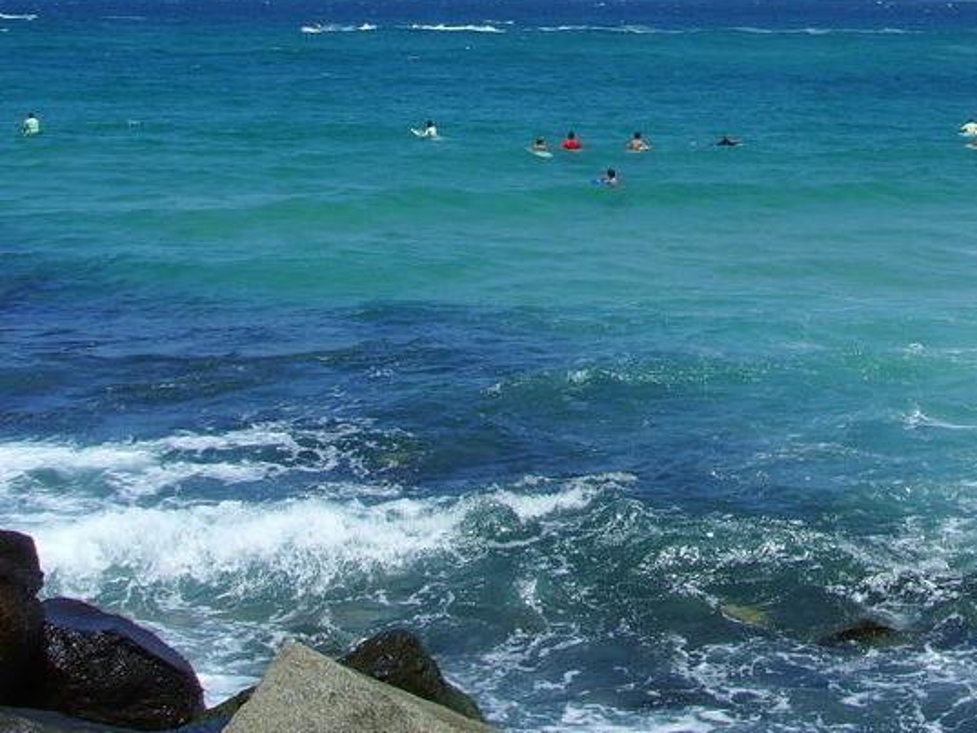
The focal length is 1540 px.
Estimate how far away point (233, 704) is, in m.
9.773
